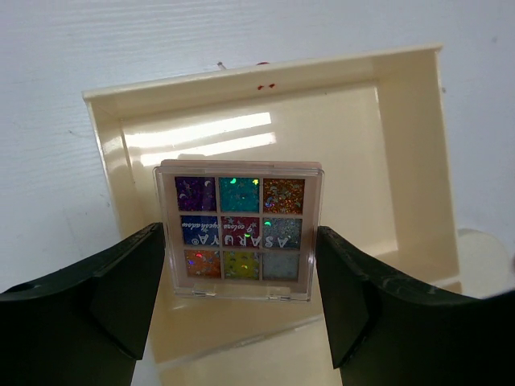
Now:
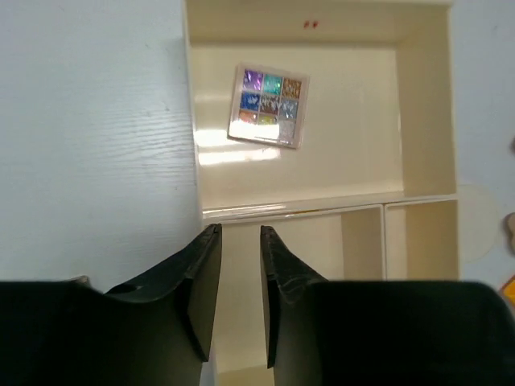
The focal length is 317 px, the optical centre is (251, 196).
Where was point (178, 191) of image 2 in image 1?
hidden
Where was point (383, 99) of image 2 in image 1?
[366, 148]
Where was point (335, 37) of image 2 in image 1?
[300, 87]
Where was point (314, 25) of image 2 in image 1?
[271, 86]
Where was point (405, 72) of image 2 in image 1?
[390, 116]
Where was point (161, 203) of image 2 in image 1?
hidden
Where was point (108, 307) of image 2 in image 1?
on the gripper
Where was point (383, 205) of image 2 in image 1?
hidden
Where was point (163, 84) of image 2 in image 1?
[97, 177]
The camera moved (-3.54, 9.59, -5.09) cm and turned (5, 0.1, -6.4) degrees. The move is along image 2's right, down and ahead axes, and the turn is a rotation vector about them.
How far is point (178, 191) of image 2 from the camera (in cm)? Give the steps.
Match in image 1: hidden, so can't triangulate
Estimated depth ≈ 29.7 cm
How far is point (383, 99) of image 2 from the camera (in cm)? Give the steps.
Match in image 1: (366, 148)
Lens distortion: small
With the camera's turn undone = (366, 148) rotated by (-5, -0.1, 6.4) degrees = (368, 189)
Parallax in y = 189 - 99 = 90 px
Pixels from centre = 189 - 196 = -7 px
Depth = (focal length · move down - pixels from centre · move ahead) / parallax = (317 · 9.59 - (-7) · (-5.09)) / 90 = (3040.03 - 35.63) / 90 = 3004.4 / 90 = 33.4 cm
